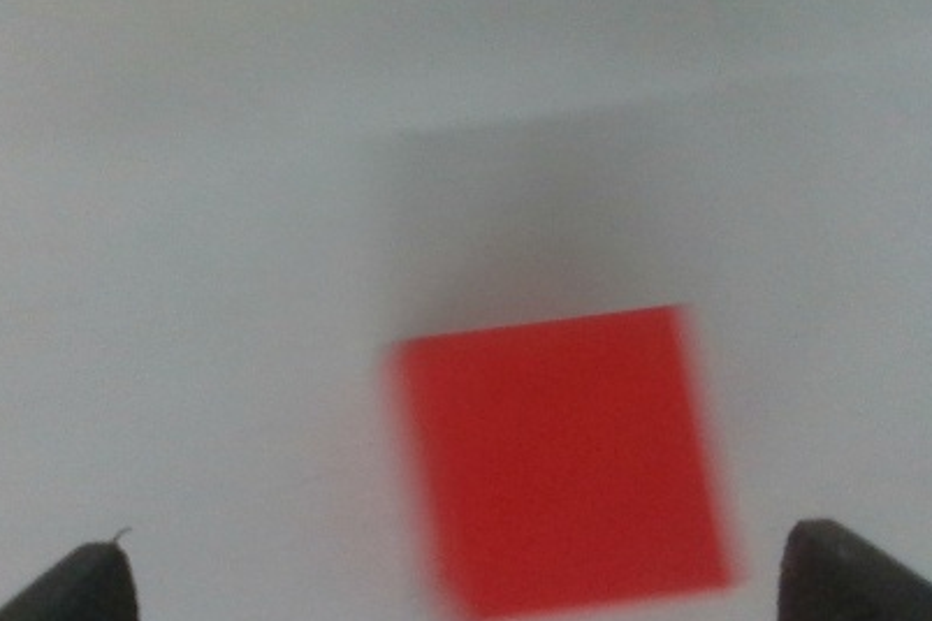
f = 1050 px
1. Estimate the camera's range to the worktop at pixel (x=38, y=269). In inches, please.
The camera is 8.8 inches from the worktop at pixel (x=38, y=269).
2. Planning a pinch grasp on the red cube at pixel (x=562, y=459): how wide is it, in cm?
Roughly 5.2 centimeters.
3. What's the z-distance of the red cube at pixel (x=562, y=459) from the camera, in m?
0.186 meters or so.
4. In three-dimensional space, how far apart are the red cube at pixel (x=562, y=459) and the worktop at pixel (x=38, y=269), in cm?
approx 11.9 centimeters
